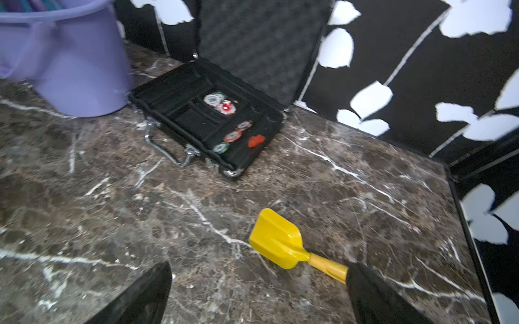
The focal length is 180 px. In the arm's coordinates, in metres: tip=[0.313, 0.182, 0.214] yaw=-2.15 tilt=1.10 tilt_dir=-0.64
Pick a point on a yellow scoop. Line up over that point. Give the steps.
Yellow scoop: pixel (276, 238)
Going straight down, the gripper lands at: (239, 295)
Error right in the image: about 0.055 m
Error up in the image: about 0.072 m
Image right, in the arm's axes = (cos(yaw), sin(yaw)) = (cos(-2.15), sin(-2.15)) = (-0.547, -0.837)
Image up, in the arm's axes = (-sin(yaw), cos(yaw)) = (0.837, -0.547)
Move = error right * image right + error up * image up = 0.055 * (-0.547, -0.837) + 0.072 * (0.837, -0.547) = (0.030, -0.085) m
Target = tip + move = (0.313, 0.182) + (0.030, -0.085) = (0.343, 0.097) m
Length of the move = sqrt(0.030^2 + (-0.085)^2) = 0.090 m
Already lined up (within 0.02 m)? 0.090 >= 0.02, so no
